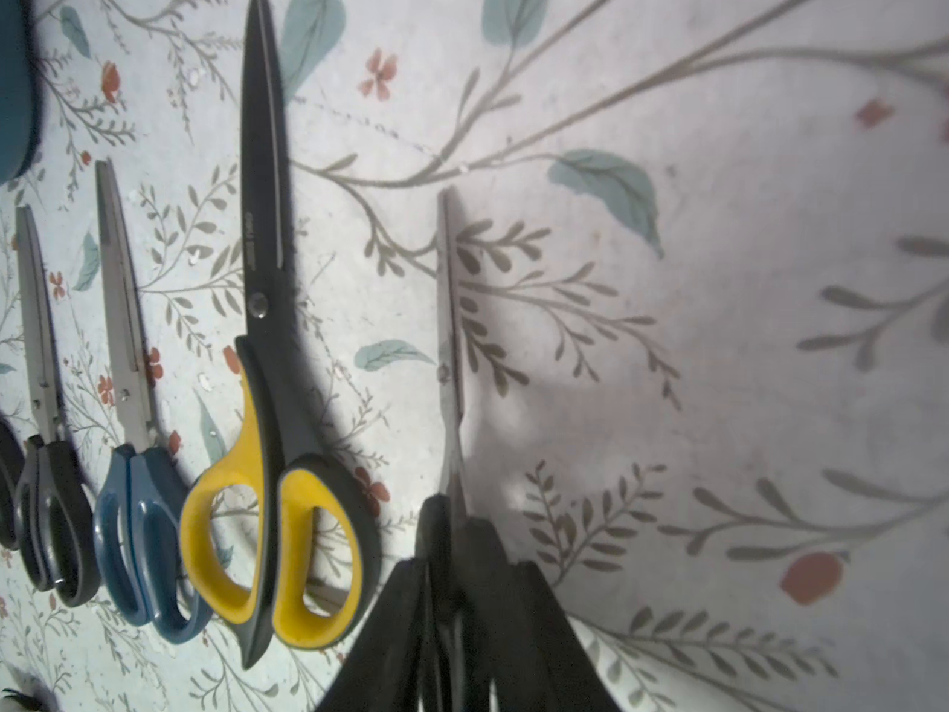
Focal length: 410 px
For the jaws to reach the yellow-and-black scissors at (298, 482), they need to travel 48 mm to the left, 7 mm up and 24 mm forward.
The left/right gap between the gripper fingers and the dark blue scissors at (145, 492) measures 121 mm to the left.
Along the tool axis, the dark blue scissors at (145, 492) sits beyond the tool tip by 51 mm.
